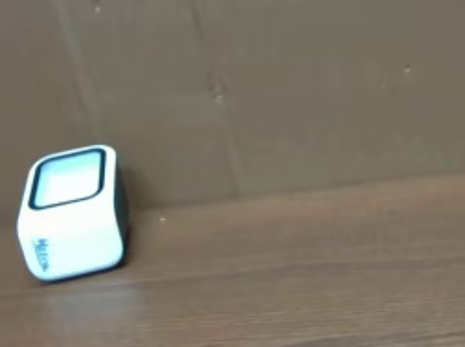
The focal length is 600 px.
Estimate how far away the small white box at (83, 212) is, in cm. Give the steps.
Real span ~ 9.5 cm
Edge pixels: (17, 221), (122, 207)
Span in pixels = sqrt((122 - 17)**2 + (221 - 207)**2) = 106 px
Depth = focal length * real span / span in pixels = 600 * 9.5 / 106 = 53.8 cm
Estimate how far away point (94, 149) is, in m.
0.612
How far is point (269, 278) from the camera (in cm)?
49.8
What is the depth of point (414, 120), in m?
0.595
